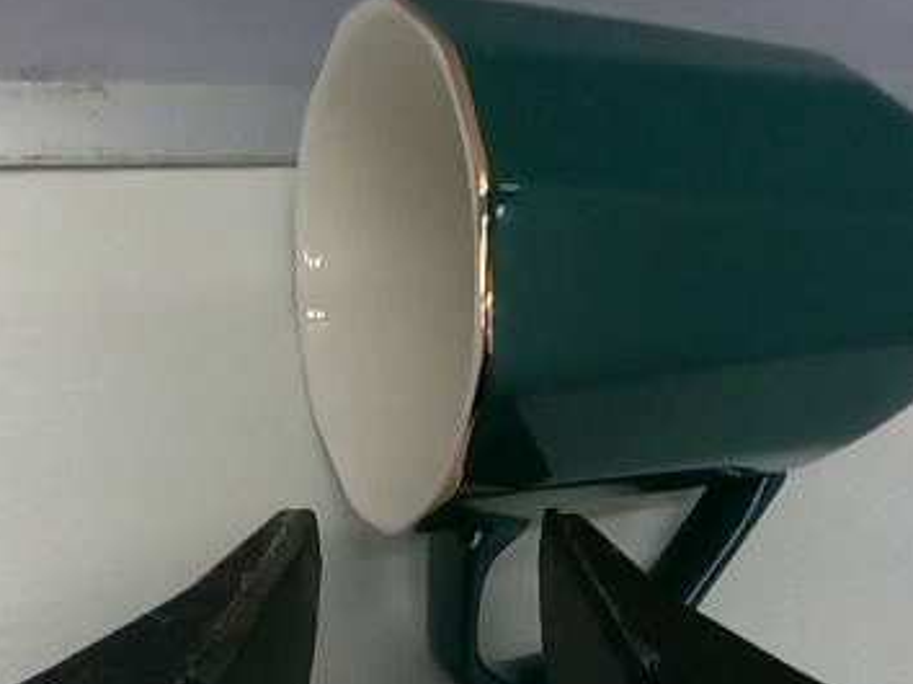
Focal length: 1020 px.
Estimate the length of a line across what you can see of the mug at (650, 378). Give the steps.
Actual size ≈ 11.0 cm
Endpoints: (298, 322), (891, 417)
Size in the image = √((891 − 298)² + (417 − 322)²) = 601 px
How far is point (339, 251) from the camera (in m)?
0.205
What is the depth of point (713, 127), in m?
0.147
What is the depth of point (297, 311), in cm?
20.3
